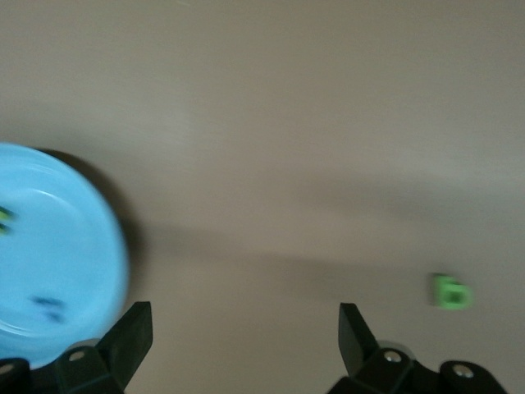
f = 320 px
Query: Splitting the image down the middle, would the left piece hold more or less of the green lower-case letter than the right piece?
Result: Less.
Query: To get rid of the green lower-case letter with a single half-width crop, which side should I cut away, right or left?
Result: Right.
